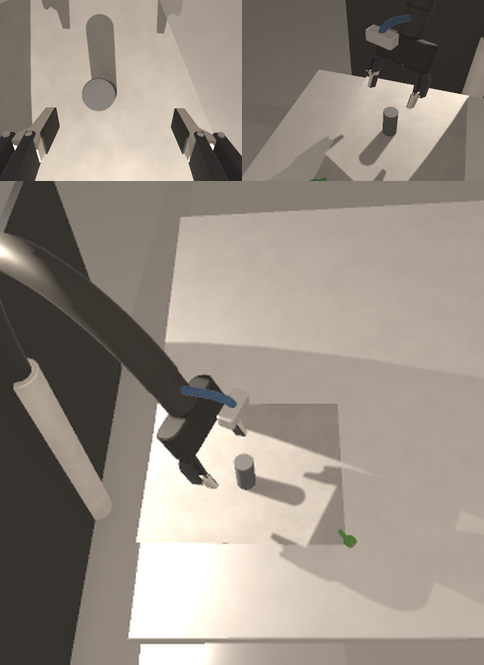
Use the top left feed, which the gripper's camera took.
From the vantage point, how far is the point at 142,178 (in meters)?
0.258

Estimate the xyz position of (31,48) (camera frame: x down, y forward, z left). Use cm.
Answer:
(-6.2, 25.3, 13.4)

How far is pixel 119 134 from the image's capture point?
0.256 meters

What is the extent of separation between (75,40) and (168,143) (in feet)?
0.682

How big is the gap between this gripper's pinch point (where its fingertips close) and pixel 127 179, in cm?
15.0

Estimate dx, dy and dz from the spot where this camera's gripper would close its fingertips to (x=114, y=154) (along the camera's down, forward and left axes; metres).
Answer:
(0.072, 0.100, 0.004)

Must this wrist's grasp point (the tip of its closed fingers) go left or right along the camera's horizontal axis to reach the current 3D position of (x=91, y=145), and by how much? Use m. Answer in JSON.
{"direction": "left", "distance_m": 0.039}

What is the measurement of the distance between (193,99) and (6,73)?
28.3cm

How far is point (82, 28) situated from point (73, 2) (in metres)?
0.040

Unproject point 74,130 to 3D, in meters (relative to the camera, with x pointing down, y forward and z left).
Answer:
(0.060, 0.256, 0.070)

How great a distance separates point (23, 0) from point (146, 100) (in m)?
0.236

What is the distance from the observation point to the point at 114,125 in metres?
0.256

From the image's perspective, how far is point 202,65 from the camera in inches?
9.98

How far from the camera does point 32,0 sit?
251 millimetres

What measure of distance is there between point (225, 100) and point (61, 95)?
246 millimetres

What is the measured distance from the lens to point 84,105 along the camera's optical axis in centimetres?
25.5

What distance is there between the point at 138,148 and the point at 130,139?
0.019 meters

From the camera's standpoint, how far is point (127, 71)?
254 mm

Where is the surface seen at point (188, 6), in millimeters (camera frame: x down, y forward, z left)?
(-124, 251, -100)

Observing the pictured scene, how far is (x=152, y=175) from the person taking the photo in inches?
10.16

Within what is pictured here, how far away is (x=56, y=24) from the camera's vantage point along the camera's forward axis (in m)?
0.252

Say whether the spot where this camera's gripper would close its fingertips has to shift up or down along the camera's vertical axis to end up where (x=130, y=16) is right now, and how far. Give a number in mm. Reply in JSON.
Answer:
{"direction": "up", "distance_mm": 135}
